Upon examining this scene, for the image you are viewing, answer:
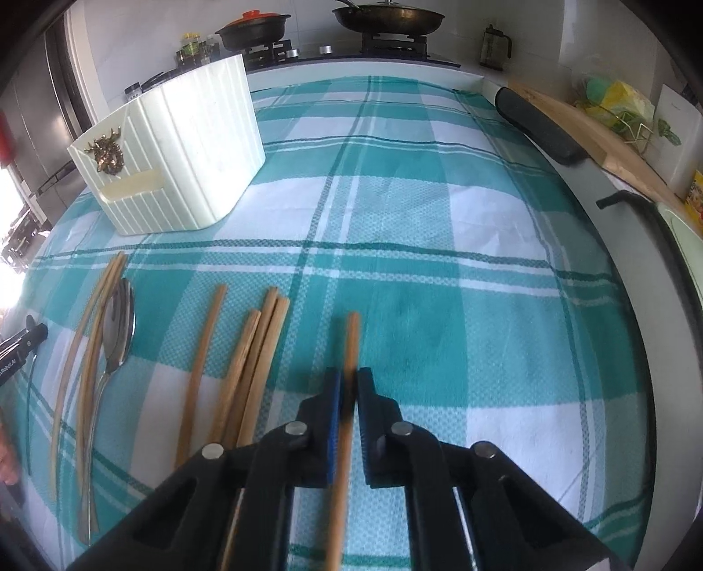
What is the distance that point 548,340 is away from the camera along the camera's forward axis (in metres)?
0.126

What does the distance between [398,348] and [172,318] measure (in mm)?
140

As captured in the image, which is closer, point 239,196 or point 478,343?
point 478,343

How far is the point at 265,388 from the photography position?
0.125 metres

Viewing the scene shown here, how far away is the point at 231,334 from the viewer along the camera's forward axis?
142mm

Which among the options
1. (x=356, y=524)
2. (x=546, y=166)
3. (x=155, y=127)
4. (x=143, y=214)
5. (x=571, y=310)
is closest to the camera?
(x=356, y=524)

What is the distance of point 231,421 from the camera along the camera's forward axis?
0.115m

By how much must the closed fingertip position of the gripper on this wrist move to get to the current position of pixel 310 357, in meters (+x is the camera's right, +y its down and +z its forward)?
(-0.020, -0.010, 0.004)

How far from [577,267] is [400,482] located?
203 mm

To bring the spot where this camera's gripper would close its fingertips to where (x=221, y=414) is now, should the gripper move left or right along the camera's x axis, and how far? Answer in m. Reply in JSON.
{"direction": "left", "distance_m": 0.064}

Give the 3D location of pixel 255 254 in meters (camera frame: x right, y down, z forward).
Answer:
(-0.062, -0.033, 0.172)

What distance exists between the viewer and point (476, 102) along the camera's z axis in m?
0.369

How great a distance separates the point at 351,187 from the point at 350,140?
0.098 m

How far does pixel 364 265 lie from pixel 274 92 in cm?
51.7

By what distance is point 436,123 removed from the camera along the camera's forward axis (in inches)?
11.22

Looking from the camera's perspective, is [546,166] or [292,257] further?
[546,166]

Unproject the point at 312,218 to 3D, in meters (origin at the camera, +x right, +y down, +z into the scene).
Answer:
(-0.025, -0.061, 0.186)

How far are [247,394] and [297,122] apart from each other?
341 mm

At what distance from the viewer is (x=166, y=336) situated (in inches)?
5.61

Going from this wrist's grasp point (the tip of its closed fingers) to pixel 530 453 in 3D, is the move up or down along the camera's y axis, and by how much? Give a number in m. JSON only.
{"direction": "down", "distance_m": 0.038}

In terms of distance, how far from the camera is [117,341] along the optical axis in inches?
5.08

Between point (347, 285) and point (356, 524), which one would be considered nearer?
point (356, 524)

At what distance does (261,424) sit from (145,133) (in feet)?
0.629

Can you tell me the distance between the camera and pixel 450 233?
0.172m

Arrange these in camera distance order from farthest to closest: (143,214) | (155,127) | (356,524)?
(143,214) → (155,127) → (356,524)

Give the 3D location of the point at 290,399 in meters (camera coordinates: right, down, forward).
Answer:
(-0.027, 0.046, 0.122)

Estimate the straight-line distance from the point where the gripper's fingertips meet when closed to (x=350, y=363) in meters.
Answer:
0.009
